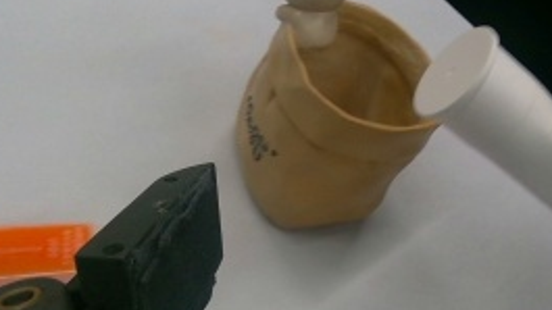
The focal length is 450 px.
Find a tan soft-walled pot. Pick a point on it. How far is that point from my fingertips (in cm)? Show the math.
Where the fingertips would meet: at (383, 191), depth ≈ 11.2 cm
Tan soft-walled pot: at (332, 132), depth ≈ 15.8 cm
Forward = object depth − fingertip depth = 15.8 − 11.2 = 4.6 cm
Right of the fingertips ≈ -1.4 cm
Down from the fingertips ≈ -2.0 cm
Total distance = √(forward² + right² + down²) = √(4.6² + (-1.4)² + (-2.0)²) = 5.2 cm
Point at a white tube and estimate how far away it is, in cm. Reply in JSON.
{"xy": [480, 94], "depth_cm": 10.8}
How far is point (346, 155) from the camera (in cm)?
16.6
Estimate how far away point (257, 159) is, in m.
0.19
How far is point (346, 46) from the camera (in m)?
0.21
